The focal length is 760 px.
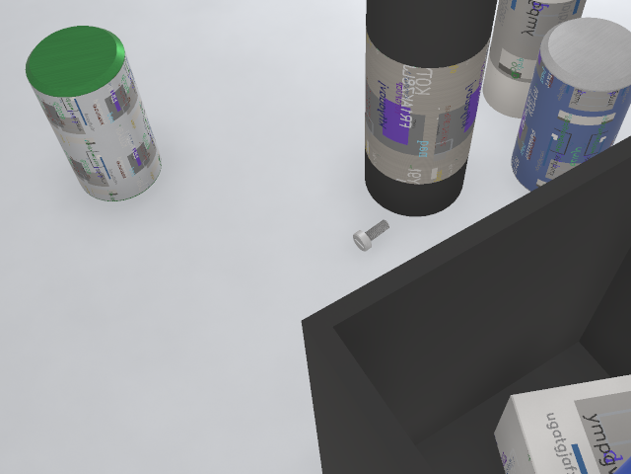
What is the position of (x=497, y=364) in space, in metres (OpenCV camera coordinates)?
(0.104, 0.073, 0.435)

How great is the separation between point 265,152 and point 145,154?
0.10 m

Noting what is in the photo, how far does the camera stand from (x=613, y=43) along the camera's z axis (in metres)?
0.48

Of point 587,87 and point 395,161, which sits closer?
point 587,87

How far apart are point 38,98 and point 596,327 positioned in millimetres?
388

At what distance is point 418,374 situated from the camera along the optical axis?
37.0cm

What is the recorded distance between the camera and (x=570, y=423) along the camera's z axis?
0.41 m

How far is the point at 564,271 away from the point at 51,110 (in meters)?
0.34

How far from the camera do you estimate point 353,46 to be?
2.196 ft

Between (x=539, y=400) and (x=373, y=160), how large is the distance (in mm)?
208

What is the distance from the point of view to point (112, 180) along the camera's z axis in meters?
0.56

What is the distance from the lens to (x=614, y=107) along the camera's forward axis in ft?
1.59

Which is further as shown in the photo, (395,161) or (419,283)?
(395,161)

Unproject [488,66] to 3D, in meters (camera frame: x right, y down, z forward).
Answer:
(0.138, -0.135, 0.605)

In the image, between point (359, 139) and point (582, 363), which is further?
point (359, 139)

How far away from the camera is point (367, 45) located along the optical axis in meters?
0.47

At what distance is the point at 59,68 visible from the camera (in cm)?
49.6
